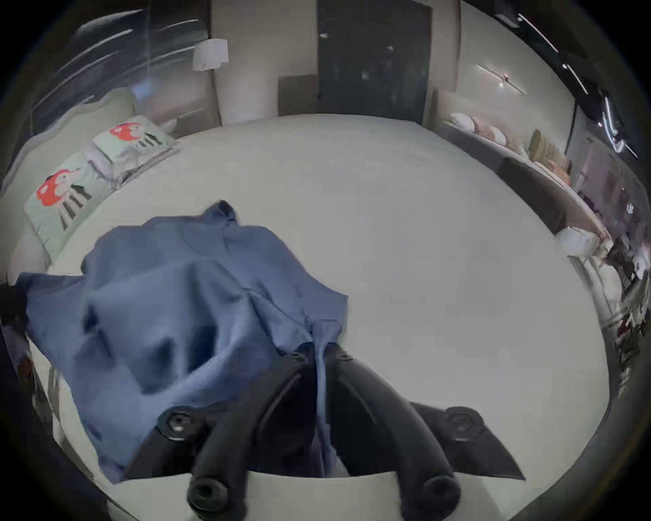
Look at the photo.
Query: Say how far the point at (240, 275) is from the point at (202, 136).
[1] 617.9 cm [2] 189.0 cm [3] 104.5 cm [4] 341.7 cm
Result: [3]
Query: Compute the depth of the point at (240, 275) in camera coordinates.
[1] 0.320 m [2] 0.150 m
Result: [2]
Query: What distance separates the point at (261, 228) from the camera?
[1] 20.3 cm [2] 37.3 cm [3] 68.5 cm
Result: [1]
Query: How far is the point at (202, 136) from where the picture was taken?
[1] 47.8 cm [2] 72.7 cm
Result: [2]
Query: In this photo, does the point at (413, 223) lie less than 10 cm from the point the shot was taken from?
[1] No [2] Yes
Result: [1]
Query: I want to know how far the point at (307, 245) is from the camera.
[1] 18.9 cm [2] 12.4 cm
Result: [1]
